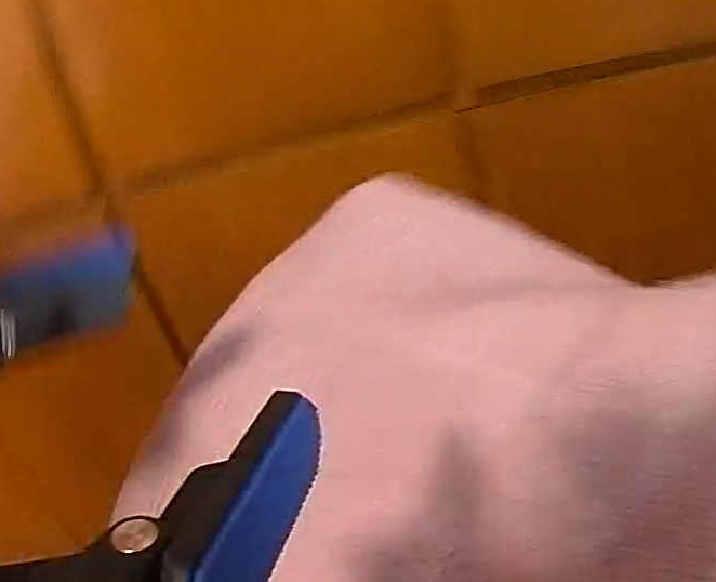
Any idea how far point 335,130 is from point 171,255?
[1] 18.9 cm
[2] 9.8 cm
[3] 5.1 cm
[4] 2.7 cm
1

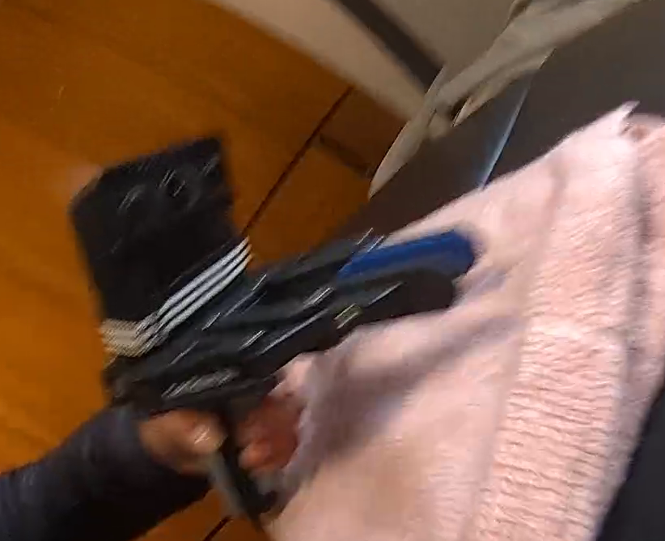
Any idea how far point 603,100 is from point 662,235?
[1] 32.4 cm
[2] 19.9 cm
2

